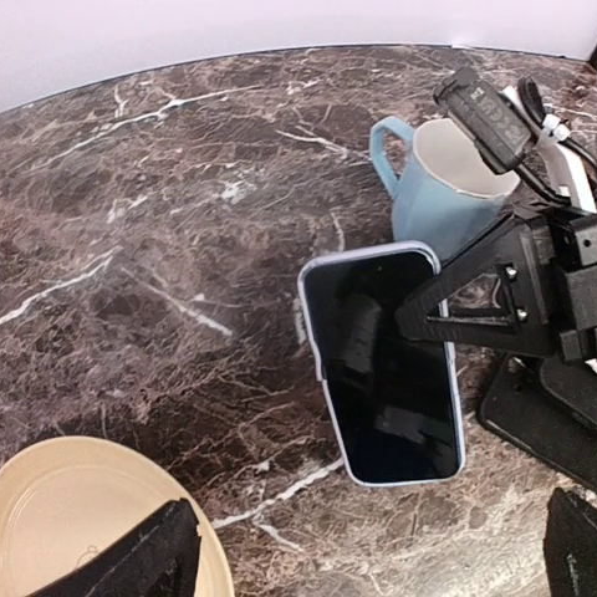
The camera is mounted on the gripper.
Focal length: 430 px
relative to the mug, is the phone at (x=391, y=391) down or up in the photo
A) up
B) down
B
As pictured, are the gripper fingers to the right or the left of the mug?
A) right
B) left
B
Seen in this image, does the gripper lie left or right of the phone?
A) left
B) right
A
